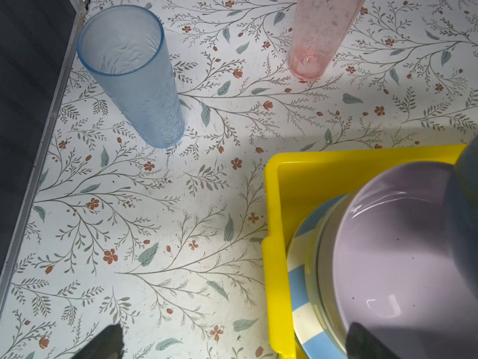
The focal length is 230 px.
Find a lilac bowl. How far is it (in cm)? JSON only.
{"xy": [400, 256], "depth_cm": 18.1}
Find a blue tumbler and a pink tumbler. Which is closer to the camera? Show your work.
Blue tumbler: pixel (134, 78), depth ≈ 21.5 cm
Pink tumbler: pixel (318, 38), depth ≈ 30.1 cm
Comparison: 21.5 < 30.1
Answer: blue tumbler
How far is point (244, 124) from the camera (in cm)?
35.3
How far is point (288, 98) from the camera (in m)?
0.365
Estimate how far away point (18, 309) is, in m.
0.288
